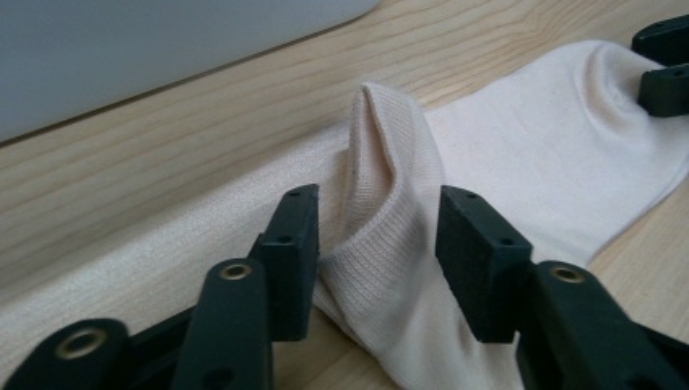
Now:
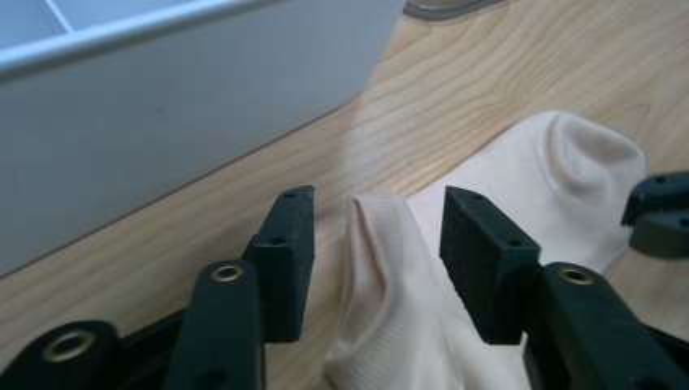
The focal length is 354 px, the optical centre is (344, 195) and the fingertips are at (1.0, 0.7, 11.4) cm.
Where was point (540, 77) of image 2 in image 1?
[579, 9]
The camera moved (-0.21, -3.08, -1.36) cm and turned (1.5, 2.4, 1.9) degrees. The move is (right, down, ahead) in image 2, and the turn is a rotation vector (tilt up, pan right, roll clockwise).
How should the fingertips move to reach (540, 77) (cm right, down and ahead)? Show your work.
Same point in image 1: (579, 9)
Lens distortion: small
Corrected for the turn = (579, 9) rotated by (-1.5, -2.4, -1.9) degrees = (549, 18)
Disparity in y = 18 - 77 = -59 px
Pixels from centre = 18 - 195 = -177 px
Depth = (focal length · move down - pixels from centre · move ahead) / disparity = (354 · (-3.08) - (-177) · (-1.36)) / (-59) = (-1090.32 - 240.72) / (-59) = -1331.04 / (-59) = 22.6 cm
Right of the camera = (x - centre x) · depth / focal length = (540 - 344) · 22.6 / 354 = 12.5 cm
Down from the camera = (y - centre y) · depth / focal length = (77 - 195) · 22.6 / 354 = -7.5 cm
Offset = (right, down, depth) - fingertips = (12.5, -7.5, 22.6) - (1.0, 0.7, 11.4) = (11.5, -8.2, 11.2) cm
Between the fingers? no
